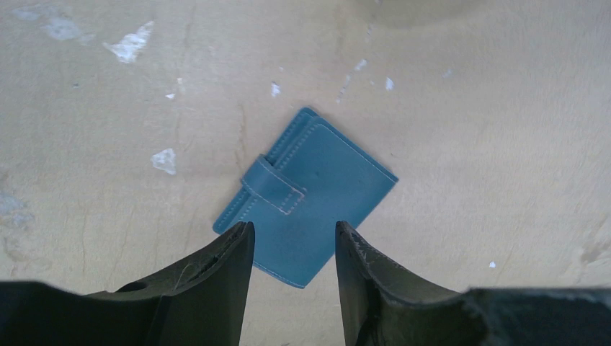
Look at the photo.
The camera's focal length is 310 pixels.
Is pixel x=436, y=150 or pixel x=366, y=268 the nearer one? Pixel x=366, y=268
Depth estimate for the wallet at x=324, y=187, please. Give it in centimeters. 20.7 cm
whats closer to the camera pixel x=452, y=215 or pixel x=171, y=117 Pixel x=171, y=117
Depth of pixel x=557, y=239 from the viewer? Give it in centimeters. 23.7 cm
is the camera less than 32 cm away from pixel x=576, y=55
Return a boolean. True
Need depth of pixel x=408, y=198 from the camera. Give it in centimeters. 21.9 cm
